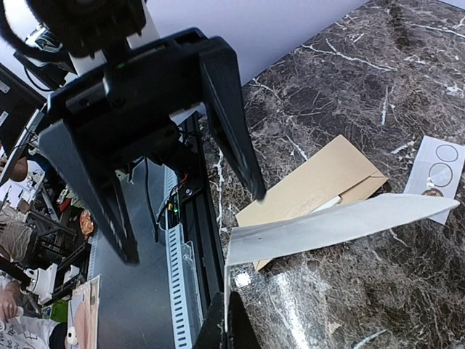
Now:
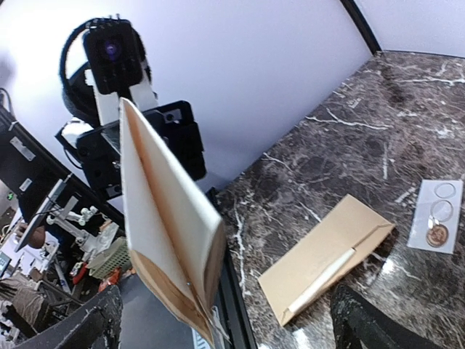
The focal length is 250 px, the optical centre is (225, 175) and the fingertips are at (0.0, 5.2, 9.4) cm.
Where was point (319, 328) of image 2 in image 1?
[295, 278]
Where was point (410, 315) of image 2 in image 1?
[390, 282]
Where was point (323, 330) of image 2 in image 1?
[299, 281]
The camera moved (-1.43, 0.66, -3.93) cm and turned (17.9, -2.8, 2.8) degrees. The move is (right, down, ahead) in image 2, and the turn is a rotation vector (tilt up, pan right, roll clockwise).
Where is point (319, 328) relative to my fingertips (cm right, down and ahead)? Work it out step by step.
Match in image 1: (295, 278)
Lens distortion: too large to triangulate
Estimated depth ≈ 27.5 cm
Right of the camera ≈ 12.5 cm
Down from the camera ≈ 20.5 cm
Offset = (right, down, depth) - fingertips = (12.5, 20.5, 27.5) - (0.0, 5.2, 9.4) = (12.5, 15.3, 18.1) cm
Between the fingers? no
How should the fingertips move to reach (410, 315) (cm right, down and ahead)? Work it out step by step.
Match in image 1: (390, 282)
Lens distortion: too large to triangulate
Estimated depth ≈ 20.2 cm
Right of the camera ≈ 21.4 cm
Down from the camera ≈ 16.2 cm
Offset = (right, down, depth) - fingertips = (21.4, 16.2, 20.2) - (0.0, 5.2, 9.4) = (21.4, 11.0, 10.8) cm
Between the fingers? no
